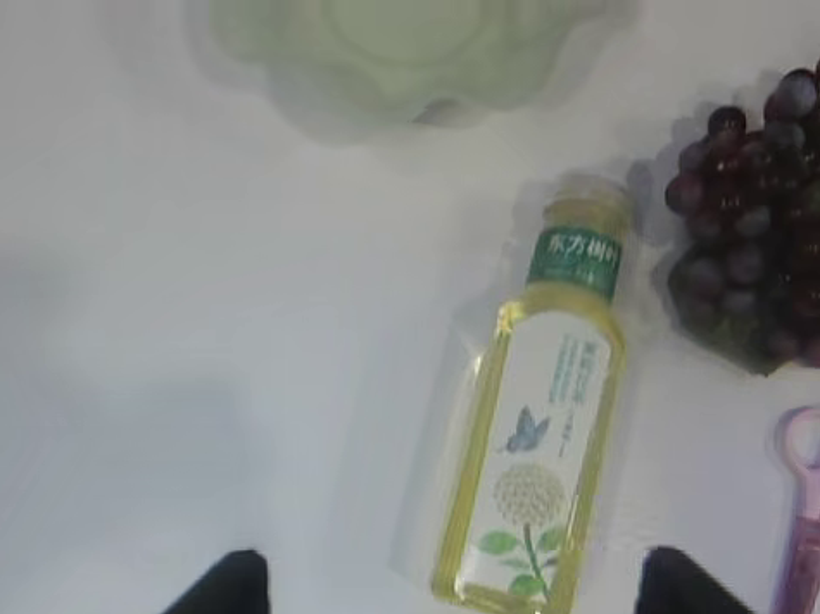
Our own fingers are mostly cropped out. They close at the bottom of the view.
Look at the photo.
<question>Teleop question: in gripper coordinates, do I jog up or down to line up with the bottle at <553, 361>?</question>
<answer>down</answer>
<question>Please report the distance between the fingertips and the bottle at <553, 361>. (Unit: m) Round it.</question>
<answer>0.25</answer>
